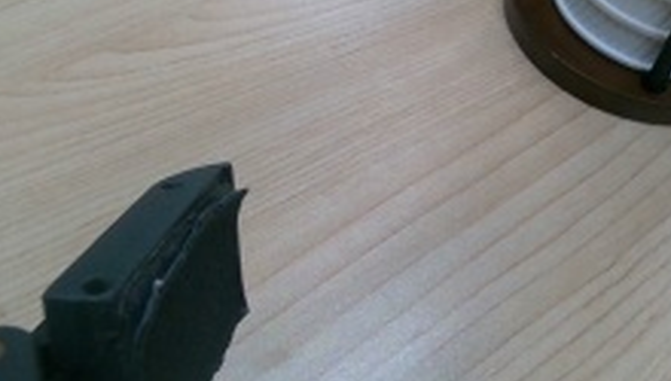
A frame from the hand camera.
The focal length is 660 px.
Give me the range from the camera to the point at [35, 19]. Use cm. 24.1
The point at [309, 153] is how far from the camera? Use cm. 21.1
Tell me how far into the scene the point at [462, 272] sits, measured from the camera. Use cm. 18.9
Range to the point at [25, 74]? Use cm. 22.7
